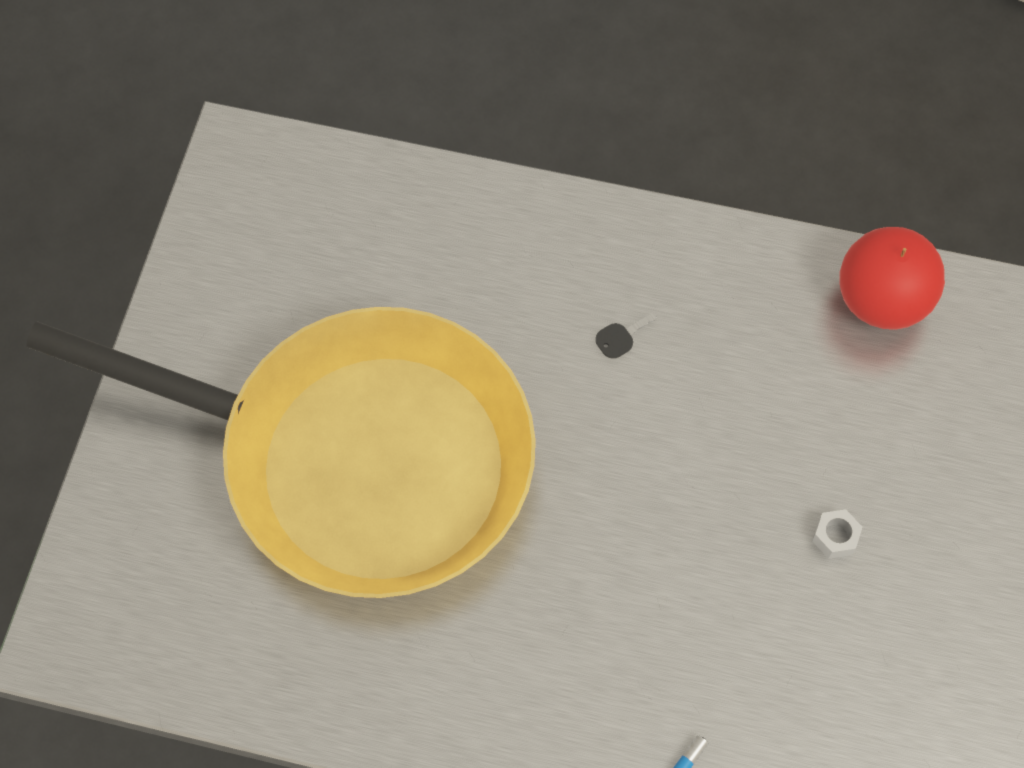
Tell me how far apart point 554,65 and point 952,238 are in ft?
1.891

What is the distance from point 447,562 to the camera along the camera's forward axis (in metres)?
1.237

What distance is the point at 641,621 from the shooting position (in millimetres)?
1230

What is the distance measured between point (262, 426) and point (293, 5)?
1.112m

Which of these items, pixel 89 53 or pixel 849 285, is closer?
pixel 849 285

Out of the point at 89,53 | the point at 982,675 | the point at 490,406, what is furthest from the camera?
the point at 89,53

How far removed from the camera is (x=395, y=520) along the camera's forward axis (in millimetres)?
1259

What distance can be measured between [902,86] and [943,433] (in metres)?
1.005

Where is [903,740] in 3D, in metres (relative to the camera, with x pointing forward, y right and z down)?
(1.192, 0.289, 0.263)

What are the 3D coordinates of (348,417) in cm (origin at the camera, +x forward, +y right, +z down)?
(129.4, -13.1, 2.7)

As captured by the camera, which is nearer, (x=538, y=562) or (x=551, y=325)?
(x=538, y=562)

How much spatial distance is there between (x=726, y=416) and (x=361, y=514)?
0.302 metres

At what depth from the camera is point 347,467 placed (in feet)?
4.190

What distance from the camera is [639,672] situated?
3.982ft

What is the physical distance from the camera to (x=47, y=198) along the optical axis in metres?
2.113

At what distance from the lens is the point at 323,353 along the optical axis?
1298mm

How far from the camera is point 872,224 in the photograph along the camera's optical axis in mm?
2090
